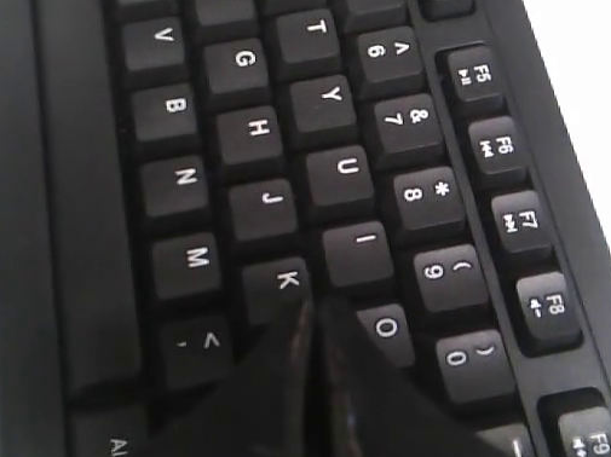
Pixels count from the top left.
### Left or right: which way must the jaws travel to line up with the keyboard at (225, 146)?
Left.

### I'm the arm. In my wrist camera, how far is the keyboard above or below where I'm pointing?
Up 3.7cm.

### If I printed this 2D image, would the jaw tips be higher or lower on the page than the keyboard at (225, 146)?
Lower.

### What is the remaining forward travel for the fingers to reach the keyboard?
Roughly 3.7cm.

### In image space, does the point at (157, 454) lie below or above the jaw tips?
Below.

